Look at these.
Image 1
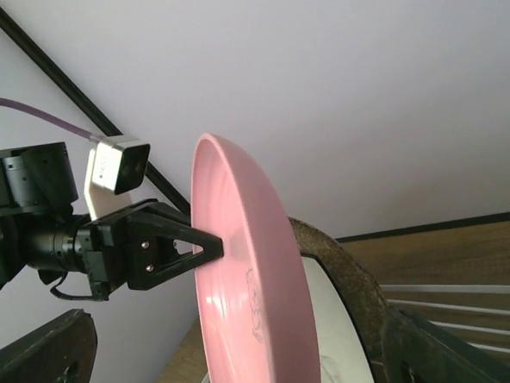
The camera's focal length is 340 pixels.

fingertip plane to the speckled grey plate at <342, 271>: 25.1 centimeters
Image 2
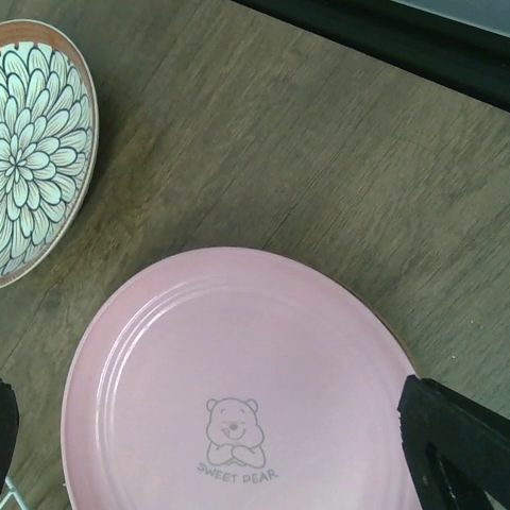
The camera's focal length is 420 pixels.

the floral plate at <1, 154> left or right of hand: left
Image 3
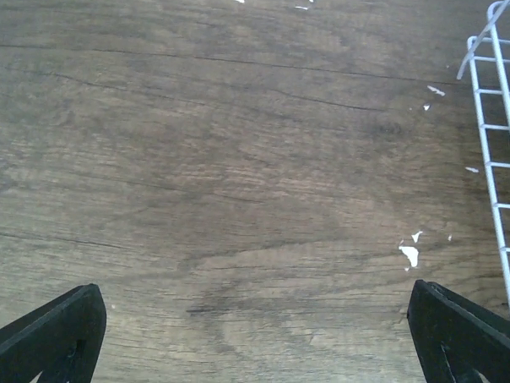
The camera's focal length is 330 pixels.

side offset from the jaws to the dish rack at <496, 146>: right by 18.9 centimeters
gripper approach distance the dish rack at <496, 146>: 17.3 centimeters
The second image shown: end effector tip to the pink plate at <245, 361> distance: 13.6 centimeters
